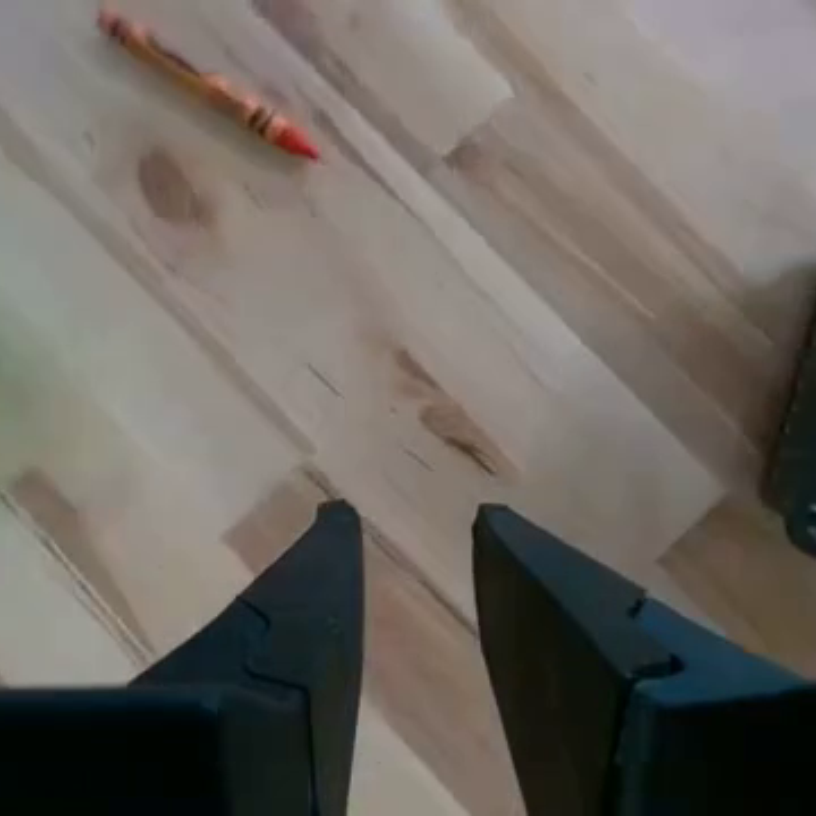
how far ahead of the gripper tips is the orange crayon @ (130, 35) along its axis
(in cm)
18.6 cm
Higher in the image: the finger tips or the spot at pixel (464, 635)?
the finger tips
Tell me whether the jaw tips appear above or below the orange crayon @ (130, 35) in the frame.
below
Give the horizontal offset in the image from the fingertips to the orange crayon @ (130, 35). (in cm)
9.0 cm to the left
